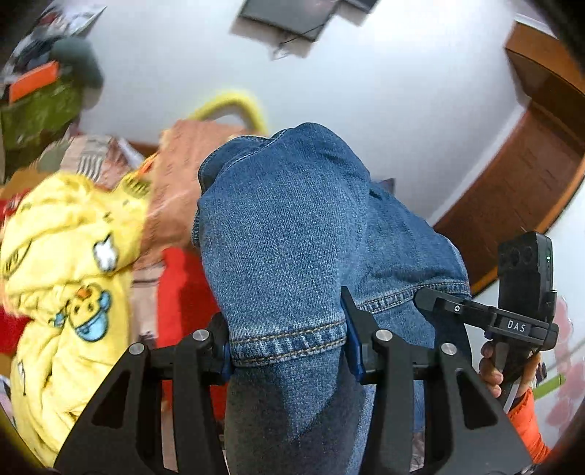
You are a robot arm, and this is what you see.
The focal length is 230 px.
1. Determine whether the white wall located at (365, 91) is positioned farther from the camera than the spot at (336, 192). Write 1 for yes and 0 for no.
1
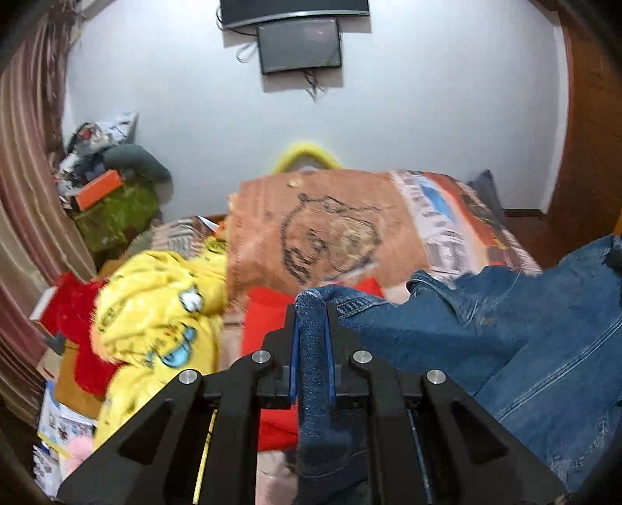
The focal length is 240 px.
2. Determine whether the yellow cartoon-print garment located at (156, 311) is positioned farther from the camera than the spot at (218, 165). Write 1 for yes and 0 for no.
0
